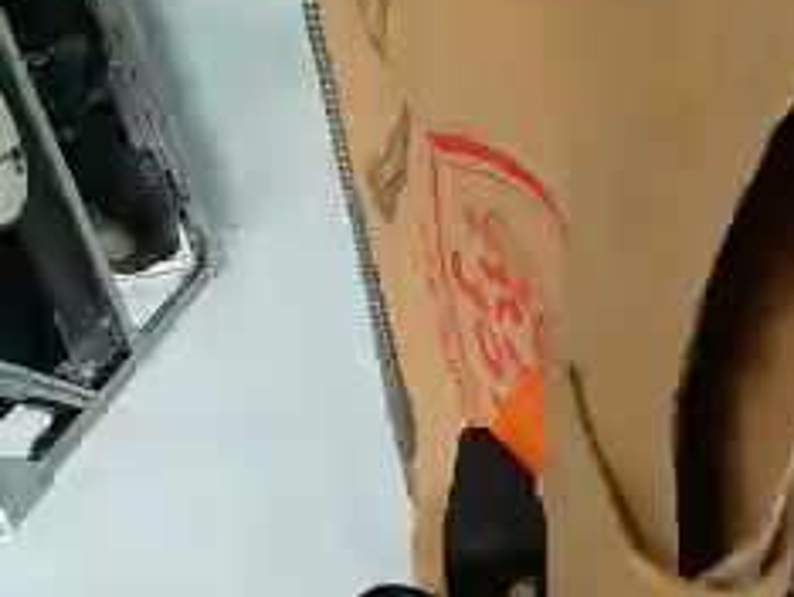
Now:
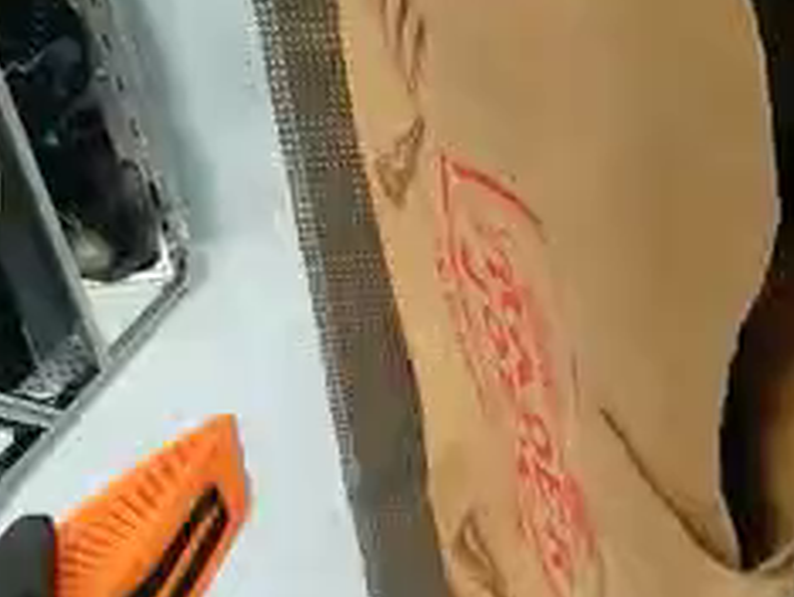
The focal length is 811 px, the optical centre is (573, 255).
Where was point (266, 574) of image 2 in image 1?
[297, 564]
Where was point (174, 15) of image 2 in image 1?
[183, 6]
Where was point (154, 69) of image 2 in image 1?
[165, 64]
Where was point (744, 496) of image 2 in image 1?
moved
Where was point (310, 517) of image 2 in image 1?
[338, 504]
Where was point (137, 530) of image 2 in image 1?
moved
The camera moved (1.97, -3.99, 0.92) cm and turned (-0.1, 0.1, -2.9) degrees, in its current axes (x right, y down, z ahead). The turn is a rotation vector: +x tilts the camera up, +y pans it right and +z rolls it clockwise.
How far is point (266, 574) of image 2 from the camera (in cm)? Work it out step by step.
In image 1: (297, 564)
Lens distortion: small
Without the rotation = (297, 564) rotated by (0.1, -0.1, 2.9) degrees = (280, 548)
Parallax in y = 548 - 574 = -26 px
Pixels from centre = 548 - 255 = 293 px
Depth = (focal length · move down - pixels from centre · move ahead) / parallax = (811 · (-3.99) - 293 · 0.92) / (-26) = (-3235.89 - 269.56) / (-26) = -3505.45 / (-26) = 134.8 cm
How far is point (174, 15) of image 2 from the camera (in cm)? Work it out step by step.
In image 1: (183, 6)
Lens distortion: small
Without the rotation = (183, 6) rotated by (0.1, -0.1, 2.9) degrees = (194, -15)
Parallax in y = -15 - 15 = -30 px
Pixels from centre = -15 - 255 = -270 px
Depth = (focal length · move down - pixels from centre · move ahead) / parallax = (811 · (-3.99) - (-270) · 0.92) / (-30) = (-3235.89 - (-248.4)) / (-30) = -2987.49 / (-30) = 99.6 cm
